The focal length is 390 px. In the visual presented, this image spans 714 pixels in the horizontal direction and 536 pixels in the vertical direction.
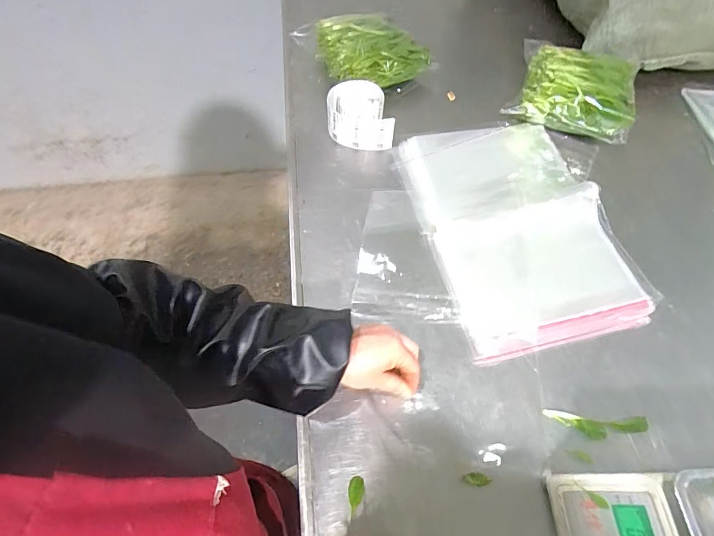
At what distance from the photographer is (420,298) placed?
19.98 inches

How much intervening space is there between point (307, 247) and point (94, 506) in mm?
424

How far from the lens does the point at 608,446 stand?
440mm

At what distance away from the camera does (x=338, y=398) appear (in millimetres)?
462

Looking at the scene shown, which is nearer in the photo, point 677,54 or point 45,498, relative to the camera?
point 45,498

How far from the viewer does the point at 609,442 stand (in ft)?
1.451

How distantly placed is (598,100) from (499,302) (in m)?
0.386

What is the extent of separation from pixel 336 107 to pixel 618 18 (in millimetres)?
519

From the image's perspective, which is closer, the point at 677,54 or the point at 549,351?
the point at 549,351

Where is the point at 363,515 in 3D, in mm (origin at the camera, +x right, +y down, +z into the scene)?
(7, 262, 409)

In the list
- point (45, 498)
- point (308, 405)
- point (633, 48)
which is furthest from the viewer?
point (633, 48)

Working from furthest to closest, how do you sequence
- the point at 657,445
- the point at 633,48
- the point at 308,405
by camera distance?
the point at 633,48 → the point at 657,445 → the point at 308,405

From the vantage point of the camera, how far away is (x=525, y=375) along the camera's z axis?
18.78 inches

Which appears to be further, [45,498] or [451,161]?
[451,161]

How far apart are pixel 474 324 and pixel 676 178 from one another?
475 millimetres

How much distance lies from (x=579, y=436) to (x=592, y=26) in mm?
688

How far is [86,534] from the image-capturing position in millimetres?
162

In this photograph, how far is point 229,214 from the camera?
4.952 feet

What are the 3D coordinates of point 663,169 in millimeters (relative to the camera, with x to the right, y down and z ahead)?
(521, -168, 655)

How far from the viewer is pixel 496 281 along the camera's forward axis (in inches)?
20.42

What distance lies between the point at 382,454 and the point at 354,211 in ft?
1.130

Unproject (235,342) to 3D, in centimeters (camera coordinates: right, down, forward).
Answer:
(-11.1, 6.8, 35.2)

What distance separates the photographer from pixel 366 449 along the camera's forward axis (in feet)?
1.426
